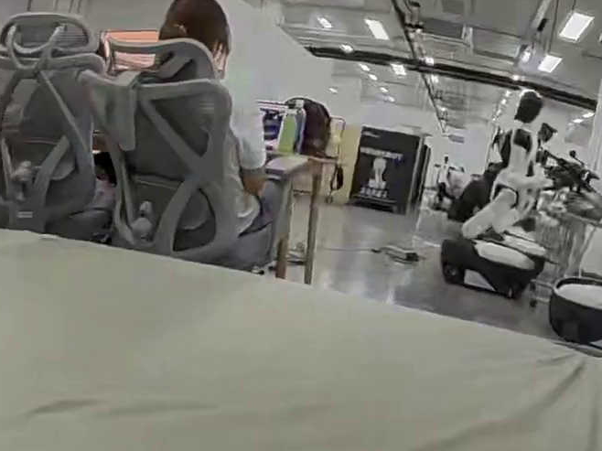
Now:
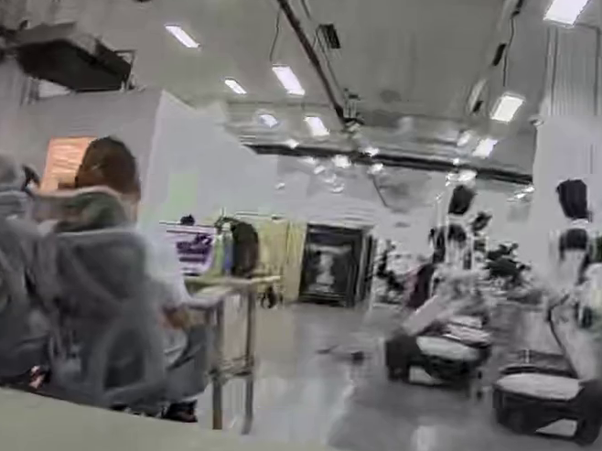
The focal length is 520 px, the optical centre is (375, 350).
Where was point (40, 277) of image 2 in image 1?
[113, 134]
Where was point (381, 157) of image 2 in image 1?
[439, 67]
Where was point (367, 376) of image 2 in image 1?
[421, 276]
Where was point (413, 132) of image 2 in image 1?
[475, 44]
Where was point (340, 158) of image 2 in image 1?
[398, 65]
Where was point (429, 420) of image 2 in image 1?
[483, 320]
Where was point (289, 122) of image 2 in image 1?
[347, 25]
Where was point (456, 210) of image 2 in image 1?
[522, 118]
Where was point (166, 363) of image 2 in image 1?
[237, 228]
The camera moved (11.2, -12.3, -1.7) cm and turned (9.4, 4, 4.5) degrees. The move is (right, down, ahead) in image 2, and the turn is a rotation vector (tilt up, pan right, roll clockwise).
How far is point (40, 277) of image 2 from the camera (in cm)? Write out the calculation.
In image 1: (113, 134)
Lens distortion: too large to triangulate
Depth: about 136.1 cm
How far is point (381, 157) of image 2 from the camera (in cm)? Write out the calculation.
In image 1: (439, 67)
Lens distortion: too large to triangulate
Depth: about 755.7 cm
